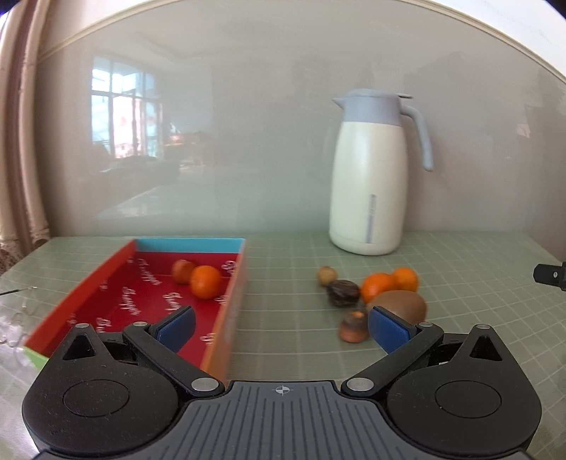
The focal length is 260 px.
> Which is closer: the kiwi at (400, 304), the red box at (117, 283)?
The kiwi is nearer the lens.
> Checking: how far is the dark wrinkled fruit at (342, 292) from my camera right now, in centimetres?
About 28.0 centimetres.
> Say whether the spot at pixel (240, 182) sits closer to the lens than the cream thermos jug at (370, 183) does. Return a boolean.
False
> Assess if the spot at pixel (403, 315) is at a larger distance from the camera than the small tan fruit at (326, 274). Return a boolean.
False
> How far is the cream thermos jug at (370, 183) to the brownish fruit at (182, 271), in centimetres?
I get 28.8 centimetres.
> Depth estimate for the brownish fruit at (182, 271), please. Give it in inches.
About 12.6 inches from the camera.
